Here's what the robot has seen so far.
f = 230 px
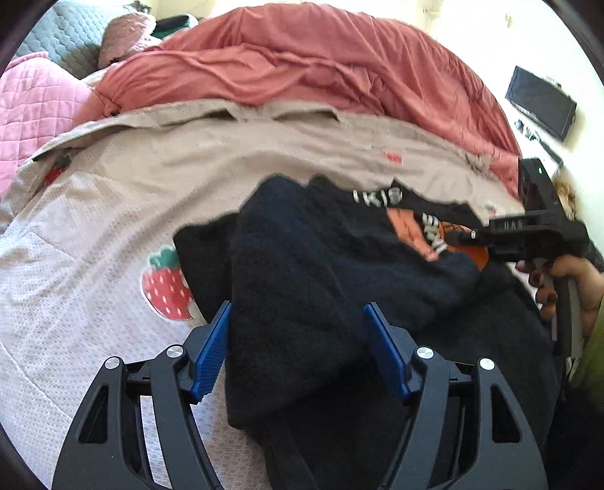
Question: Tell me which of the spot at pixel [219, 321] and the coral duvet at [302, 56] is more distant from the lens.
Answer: The coral duvet at [302, 56]

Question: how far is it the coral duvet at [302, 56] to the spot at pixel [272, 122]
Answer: 22 centimetres

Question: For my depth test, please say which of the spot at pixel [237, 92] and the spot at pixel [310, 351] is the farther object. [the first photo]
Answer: The spot at pixel [237, 92]

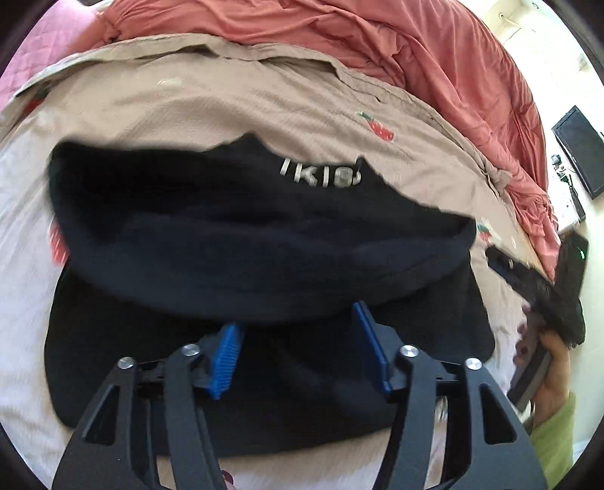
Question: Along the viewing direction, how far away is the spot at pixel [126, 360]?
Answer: 6 centimetres

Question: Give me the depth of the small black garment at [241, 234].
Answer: 14 centimetres

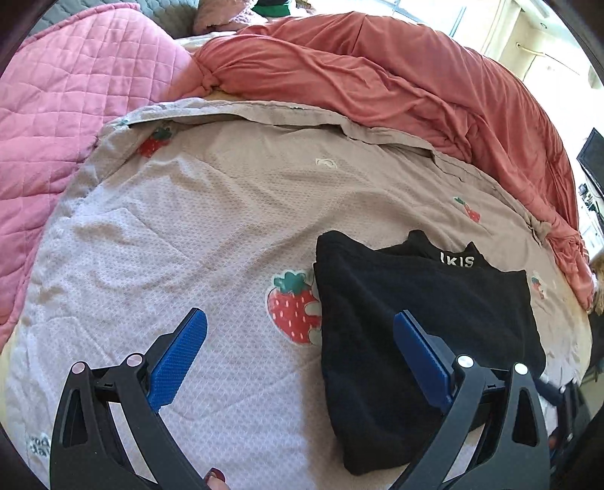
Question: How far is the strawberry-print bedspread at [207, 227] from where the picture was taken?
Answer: 22 centimetres

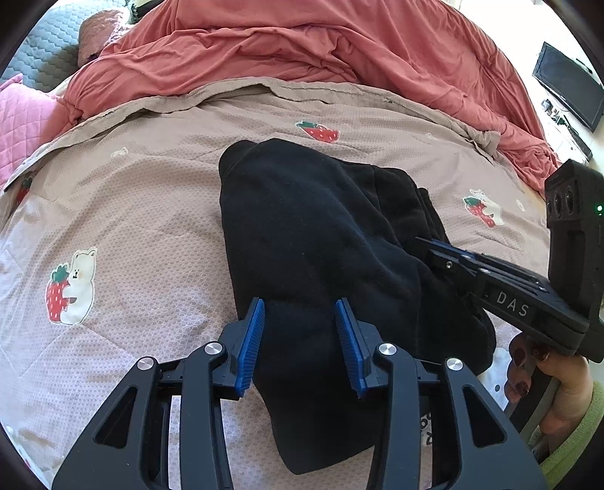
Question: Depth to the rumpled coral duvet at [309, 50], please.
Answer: 35 centimetres

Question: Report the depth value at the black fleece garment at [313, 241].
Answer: 14 centimetres

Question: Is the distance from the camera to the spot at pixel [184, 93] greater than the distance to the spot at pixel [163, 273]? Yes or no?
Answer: Yes

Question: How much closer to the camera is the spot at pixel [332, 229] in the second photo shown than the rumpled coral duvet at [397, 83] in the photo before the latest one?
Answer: 21 centimetres

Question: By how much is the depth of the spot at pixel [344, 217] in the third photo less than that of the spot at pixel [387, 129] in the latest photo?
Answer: 9 centimetres

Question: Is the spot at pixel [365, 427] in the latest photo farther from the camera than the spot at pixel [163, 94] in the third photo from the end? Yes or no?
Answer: No

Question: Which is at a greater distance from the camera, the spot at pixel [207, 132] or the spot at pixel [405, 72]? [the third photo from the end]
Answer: The spot at pixel [405, 72]

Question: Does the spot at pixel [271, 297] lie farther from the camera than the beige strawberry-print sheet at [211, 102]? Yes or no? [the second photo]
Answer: No

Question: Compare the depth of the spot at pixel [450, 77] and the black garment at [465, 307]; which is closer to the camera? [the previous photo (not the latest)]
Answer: The black garment at [465, 307]

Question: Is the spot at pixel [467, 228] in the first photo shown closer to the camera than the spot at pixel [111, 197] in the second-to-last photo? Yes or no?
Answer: No

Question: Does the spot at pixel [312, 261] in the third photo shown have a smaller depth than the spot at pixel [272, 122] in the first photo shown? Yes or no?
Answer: Yes

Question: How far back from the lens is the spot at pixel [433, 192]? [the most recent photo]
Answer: 29 centimetres

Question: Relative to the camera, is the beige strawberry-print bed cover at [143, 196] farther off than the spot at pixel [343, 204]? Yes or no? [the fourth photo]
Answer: Yes

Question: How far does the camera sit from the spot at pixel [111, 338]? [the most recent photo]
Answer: 14 centimetres

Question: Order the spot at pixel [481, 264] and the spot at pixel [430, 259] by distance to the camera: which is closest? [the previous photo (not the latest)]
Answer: The spot at pixel [430, 259]

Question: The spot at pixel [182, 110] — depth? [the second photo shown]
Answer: 19 centimetres

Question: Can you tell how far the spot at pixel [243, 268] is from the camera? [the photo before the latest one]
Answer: 21 centimetres

